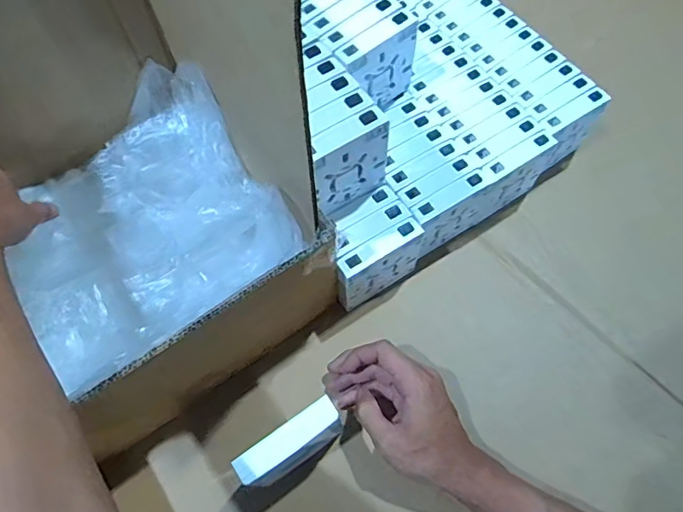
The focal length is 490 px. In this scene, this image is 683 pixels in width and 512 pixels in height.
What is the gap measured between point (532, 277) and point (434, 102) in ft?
0.69

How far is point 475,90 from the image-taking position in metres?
0.52

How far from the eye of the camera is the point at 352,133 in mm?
391

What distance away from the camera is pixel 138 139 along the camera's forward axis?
0.53 meters

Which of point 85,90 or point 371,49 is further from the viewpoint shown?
point 85,90

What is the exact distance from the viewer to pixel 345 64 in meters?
0.42

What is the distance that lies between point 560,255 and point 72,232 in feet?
1.65

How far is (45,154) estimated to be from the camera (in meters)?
0.52

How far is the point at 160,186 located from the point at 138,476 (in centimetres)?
26.1

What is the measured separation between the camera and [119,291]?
426 mm

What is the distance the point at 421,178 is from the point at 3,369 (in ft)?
1.18

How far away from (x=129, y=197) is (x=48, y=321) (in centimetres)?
12.7

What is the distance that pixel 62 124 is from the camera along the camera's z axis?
19.82 inches

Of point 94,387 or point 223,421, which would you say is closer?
point 94,387

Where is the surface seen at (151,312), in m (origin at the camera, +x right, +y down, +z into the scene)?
(-0.159, 0.047, 0.410)

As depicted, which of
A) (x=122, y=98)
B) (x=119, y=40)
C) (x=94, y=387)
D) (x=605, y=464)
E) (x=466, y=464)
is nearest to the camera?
(x=94, y=387)

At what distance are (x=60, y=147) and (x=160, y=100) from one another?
0.381 ft

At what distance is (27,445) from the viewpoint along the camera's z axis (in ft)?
0.78

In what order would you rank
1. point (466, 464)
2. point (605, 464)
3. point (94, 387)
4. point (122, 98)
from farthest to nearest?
point (122, 98)
point (605, 464)
point (466, 464)
point (94, 387)

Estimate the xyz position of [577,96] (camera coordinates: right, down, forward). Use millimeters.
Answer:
(246, -167, 510)

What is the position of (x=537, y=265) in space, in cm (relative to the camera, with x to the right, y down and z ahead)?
(20.9, 1.0, 52.4)

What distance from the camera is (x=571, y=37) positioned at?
2.249ft

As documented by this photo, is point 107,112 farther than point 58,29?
Yes
